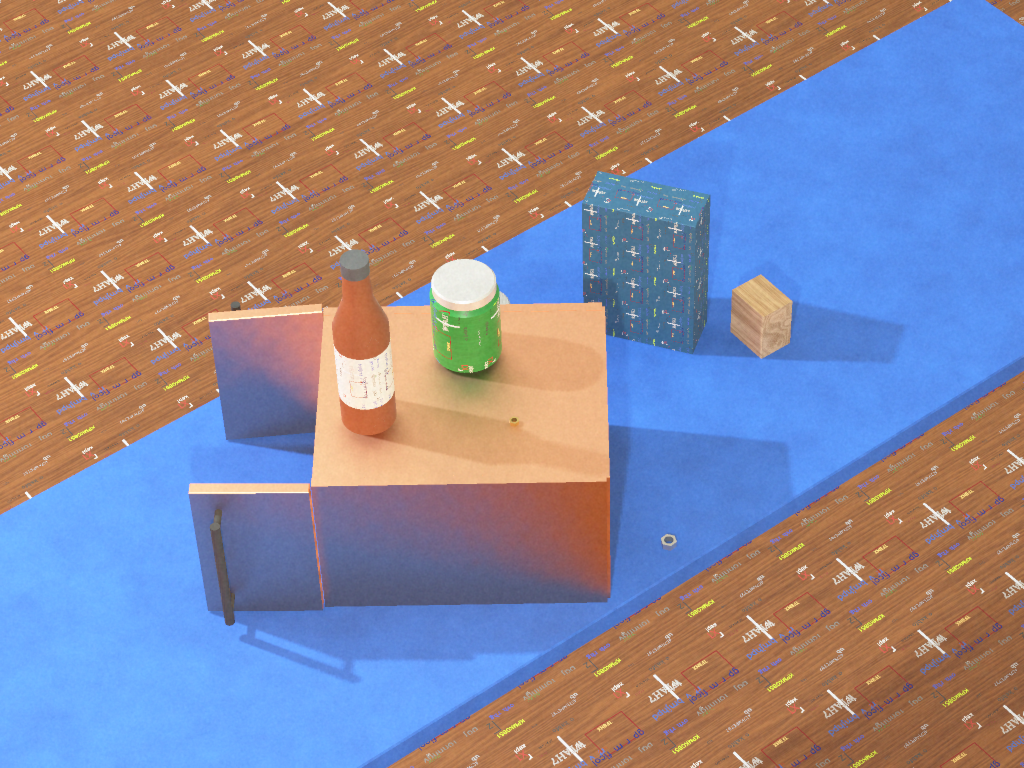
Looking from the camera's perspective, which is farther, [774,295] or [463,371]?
[774,295]

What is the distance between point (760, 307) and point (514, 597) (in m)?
0.49

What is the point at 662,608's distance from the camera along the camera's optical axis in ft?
13.46

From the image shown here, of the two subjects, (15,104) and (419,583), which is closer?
(419,583)

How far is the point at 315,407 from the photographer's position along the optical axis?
3258mm

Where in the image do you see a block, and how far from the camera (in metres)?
(761, 316), 3.308 metres

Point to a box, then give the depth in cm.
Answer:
[647, 259], 327.7 cm

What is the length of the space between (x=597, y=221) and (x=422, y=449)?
0.42 metres

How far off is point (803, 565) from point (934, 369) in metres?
0.87

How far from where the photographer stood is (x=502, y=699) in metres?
4.00

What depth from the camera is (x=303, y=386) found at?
10.601 ft

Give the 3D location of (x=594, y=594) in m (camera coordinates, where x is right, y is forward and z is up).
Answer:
(0.091, 3.088, -0.232)

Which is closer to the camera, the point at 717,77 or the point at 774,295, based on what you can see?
the point at 774,295

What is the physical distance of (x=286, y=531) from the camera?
118.25 inches

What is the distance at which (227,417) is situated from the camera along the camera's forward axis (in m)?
3.26

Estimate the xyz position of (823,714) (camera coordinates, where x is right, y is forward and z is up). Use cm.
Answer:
(44.0, 396.0, -46.7)

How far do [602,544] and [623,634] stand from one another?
1.06 m

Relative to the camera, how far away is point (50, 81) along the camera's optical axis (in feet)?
16.38

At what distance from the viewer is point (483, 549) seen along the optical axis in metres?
3.04
